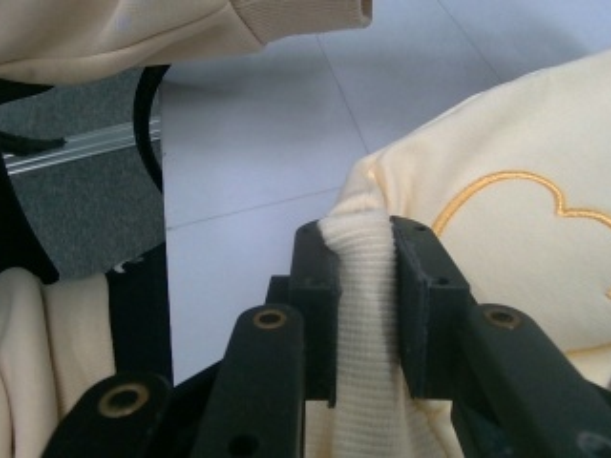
Input: what depth is the spot at 489,325 at
Output: 68 mm
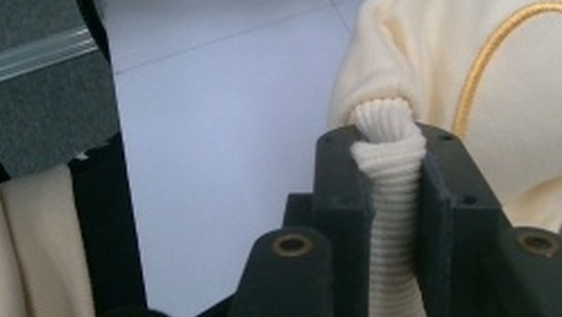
Input: what depth is the spot at 189,173 at
Output: 204 mm
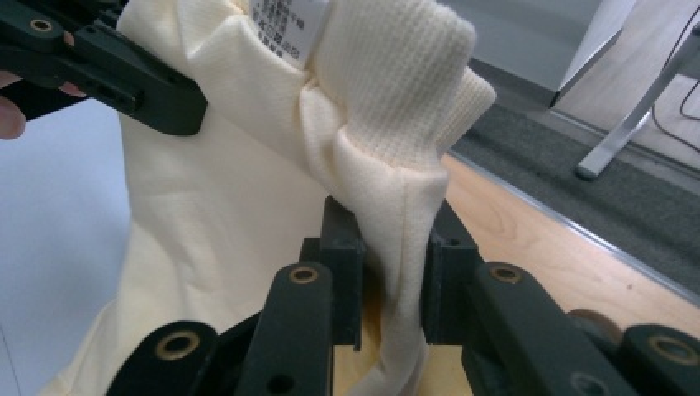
Input: what depth is the spot at 629,249 at
Output: 976 mm
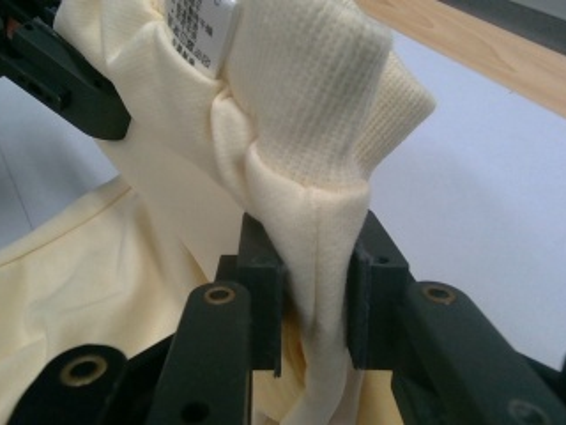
Input: what depth is the spot at 480,50 at
Output: 325 mm
